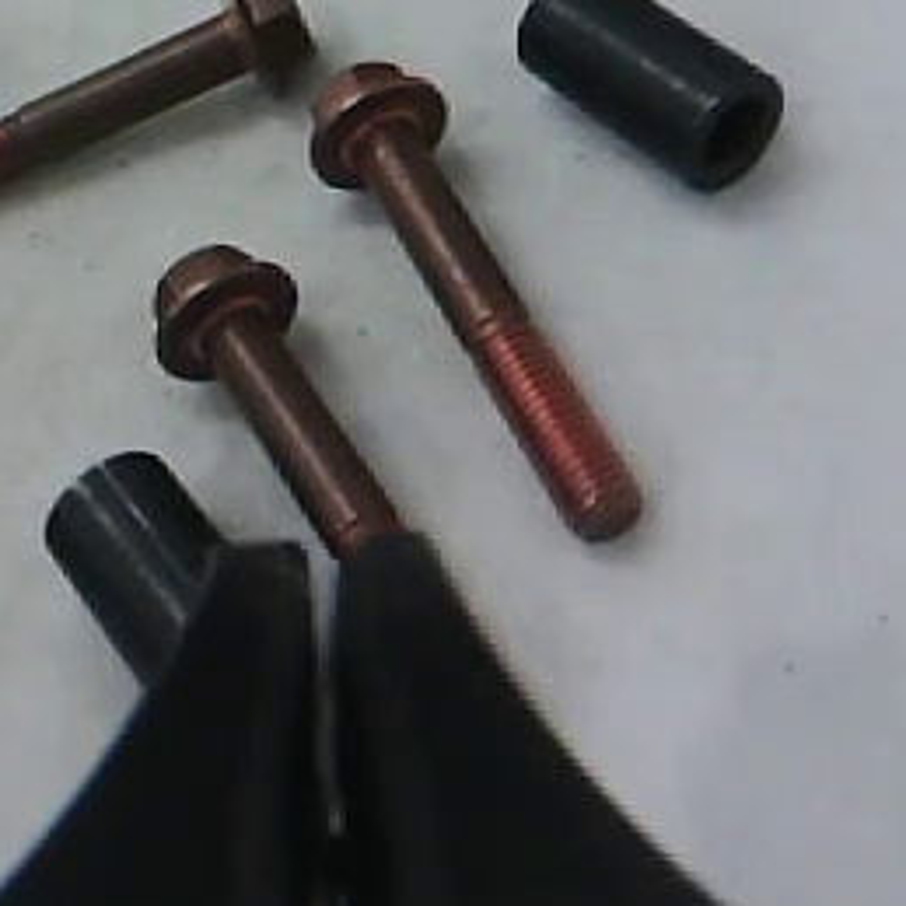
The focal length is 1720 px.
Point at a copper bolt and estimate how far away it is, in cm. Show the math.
Pixel: (225, 306)
Endpoints: (194, 253), (332, 551)
Size in pixels = √((332 − 194)² + (551 − 253)²) = 328 px
Actual size ≈ 4.2 cm
Distance = focal length × actual size ÷ size in pixels = 1720 × 4.2 ÷ 328 = 22.0 cm
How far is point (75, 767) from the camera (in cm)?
20.7
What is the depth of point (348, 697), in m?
0.10
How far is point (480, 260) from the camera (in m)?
0.22
